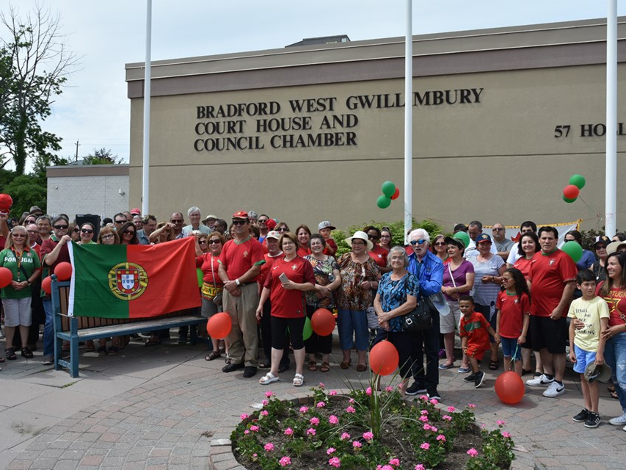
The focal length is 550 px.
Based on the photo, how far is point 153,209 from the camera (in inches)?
692

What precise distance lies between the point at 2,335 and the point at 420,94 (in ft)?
38.2

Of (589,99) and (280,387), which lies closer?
(280,387)

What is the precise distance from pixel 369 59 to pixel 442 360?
10.1m

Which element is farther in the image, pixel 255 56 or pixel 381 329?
pixel 255 56

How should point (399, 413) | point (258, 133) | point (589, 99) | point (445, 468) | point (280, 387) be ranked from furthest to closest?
point (258, 133) → point (589, 99) → point (280, 387) → point (399, 413) → point (445, 468)

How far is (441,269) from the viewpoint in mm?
5946

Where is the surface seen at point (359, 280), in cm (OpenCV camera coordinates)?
(62, 60, 731)

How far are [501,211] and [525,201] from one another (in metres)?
0.63

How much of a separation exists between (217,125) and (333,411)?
522 inches

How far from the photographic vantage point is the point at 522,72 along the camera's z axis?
47.5 feet

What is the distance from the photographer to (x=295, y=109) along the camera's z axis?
53.3 ft

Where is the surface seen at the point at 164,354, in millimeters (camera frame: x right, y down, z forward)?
(-2268, 1815, 8311)

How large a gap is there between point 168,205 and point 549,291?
43.7 ft

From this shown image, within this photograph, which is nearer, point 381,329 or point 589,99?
point 381,329

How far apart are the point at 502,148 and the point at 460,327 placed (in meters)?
8.99

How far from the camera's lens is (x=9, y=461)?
4534 millimetres

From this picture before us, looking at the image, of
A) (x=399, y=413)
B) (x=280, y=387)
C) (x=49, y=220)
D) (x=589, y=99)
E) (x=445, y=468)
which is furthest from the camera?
(x=589, y=99)

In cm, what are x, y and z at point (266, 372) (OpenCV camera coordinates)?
(-62, 183, 728)

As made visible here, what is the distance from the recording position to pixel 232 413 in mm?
5569

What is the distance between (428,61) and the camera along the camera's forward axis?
49.5 ft

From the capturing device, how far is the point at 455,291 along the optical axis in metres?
7.19

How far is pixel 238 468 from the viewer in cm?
406
